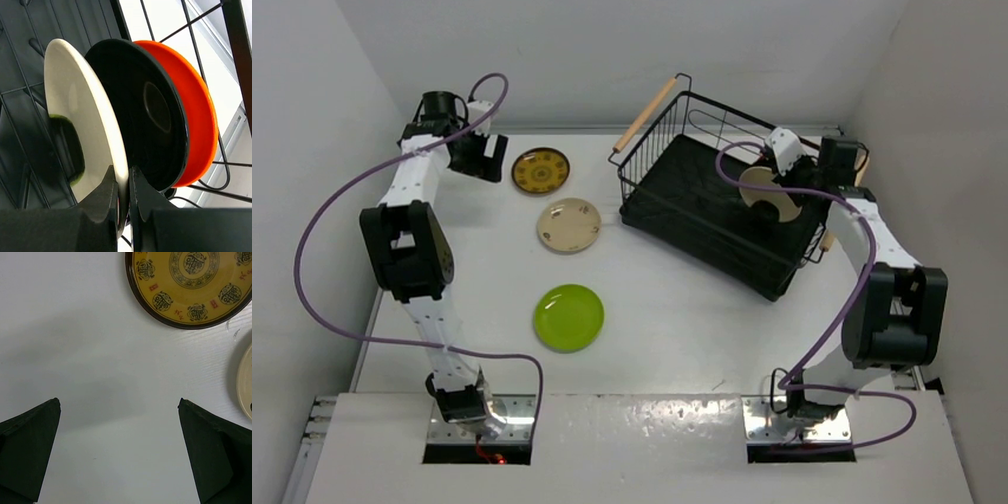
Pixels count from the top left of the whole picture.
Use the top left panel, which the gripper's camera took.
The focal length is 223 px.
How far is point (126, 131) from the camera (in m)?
0.209
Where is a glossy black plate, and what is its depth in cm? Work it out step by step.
Pixel: (138, 107)
Edges: (117, 38), (175, 183)
Span in pixels = √((175 - 117)² + (183 - 38)²) = 156 px
Real span ≈ 12.4 cm
Depth = focal length · real span / span in pixels = 223 · 12.4 / 156 = 17.7 cm
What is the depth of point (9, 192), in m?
0.239
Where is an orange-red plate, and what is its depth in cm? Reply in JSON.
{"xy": [200, 113], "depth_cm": 17.8}
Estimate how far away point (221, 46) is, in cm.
42.9
